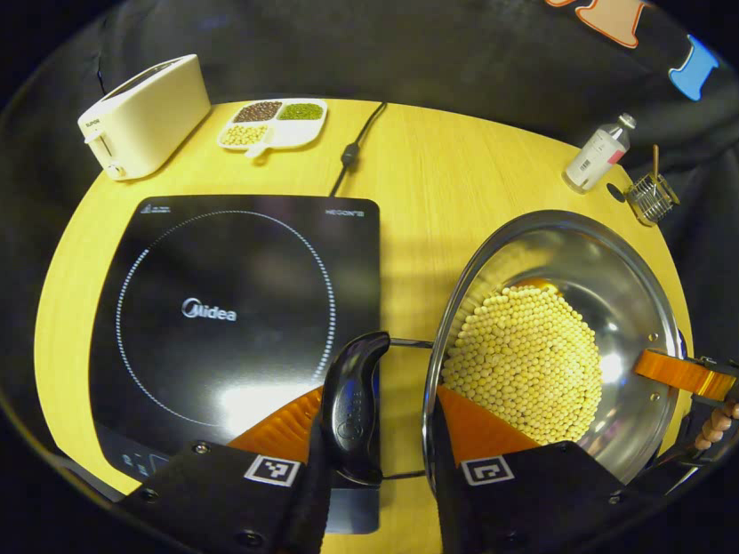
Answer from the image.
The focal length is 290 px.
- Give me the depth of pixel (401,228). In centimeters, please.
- 29.9 cm.
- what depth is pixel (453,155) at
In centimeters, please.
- 36.8 cm.
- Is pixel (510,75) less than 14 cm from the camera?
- No.
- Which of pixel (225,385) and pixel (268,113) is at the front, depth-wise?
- Pixel (225,385).
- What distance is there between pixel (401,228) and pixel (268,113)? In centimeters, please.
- 31.1 cm.
